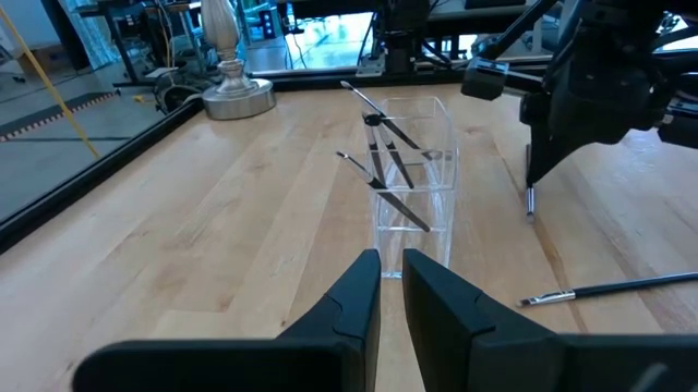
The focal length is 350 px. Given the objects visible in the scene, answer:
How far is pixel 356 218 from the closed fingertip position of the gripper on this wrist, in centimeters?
22.1

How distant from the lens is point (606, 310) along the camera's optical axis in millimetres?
222

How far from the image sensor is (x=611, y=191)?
12.94 inches

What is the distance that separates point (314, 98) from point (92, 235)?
0.419 meters

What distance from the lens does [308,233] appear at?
318mm

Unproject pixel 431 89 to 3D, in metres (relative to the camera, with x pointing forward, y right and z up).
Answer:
(0.629, 0.142, 0.196)

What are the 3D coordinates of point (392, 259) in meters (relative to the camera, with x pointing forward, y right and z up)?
(0.279, 0.032, -0.048)

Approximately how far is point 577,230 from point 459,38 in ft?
2.824

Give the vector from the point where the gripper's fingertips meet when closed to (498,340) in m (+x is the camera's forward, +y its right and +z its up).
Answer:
(-0.054, 0.013, -0.003)

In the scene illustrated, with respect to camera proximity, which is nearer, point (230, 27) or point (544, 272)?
point (544, 272)

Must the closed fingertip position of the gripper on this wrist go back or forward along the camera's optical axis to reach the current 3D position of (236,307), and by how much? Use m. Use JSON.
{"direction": "forward", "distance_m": 0.144}

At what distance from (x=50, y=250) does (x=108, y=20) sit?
151.95 inches

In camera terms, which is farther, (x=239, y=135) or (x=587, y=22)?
(x=239, y=135)

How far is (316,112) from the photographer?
58.4 centimetres

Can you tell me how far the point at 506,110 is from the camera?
0.519 meters

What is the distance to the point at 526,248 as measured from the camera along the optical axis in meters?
0.275

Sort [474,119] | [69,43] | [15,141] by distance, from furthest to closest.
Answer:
[69,43] → [15,141] → [474,119]

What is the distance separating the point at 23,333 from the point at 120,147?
0.307 m

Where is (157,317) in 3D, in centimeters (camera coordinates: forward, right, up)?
(25.1, -13.9, -8.5)

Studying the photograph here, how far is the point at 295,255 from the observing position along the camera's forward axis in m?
0.294

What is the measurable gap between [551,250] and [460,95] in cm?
39.1

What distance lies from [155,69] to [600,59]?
403.3 cm

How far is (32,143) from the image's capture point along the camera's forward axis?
2765mm

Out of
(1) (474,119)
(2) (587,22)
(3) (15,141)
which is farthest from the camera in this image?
(3) (15,141)

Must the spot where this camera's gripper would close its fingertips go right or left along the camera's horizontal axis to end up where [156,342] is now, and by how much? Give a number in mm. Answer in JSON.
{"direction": "left", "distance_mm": 30}

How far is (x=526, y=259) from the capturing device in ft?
0.874

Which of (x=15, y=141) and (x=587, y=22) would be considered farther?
(x=15, y=141)
